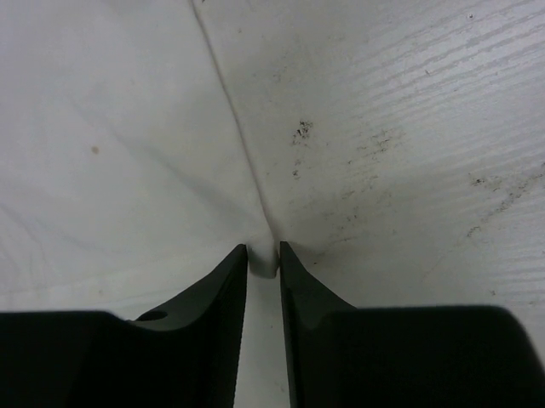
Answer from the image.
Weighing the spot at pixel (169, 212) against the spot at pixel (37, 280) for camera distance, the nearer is the spot at pixel (169, 212).
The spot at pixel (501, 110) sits 110 millimeters from the camera.
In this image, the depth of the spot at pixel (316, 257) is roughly 146 millimeters.
